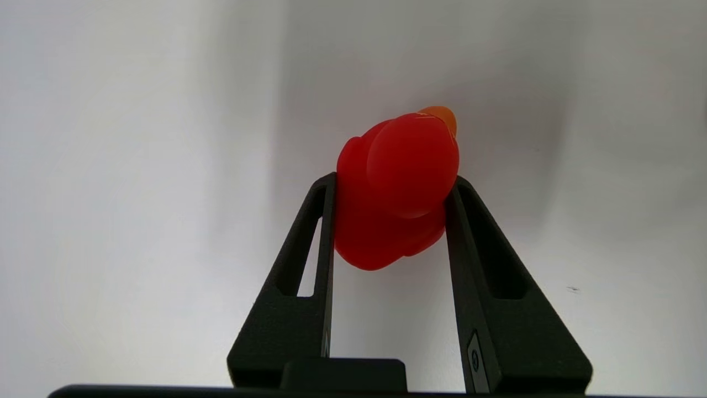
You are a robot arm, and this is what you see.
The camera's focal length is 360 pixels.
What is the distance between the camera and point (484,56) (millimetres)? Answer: 169
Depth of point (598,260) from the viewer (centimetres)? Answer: 16.7
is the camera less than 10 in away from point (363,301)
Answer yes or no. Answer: Yes.
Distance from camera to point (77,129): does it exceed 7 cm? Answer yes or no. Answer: Yes.
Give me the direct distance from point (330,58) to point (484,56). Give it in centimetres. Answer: 7.4
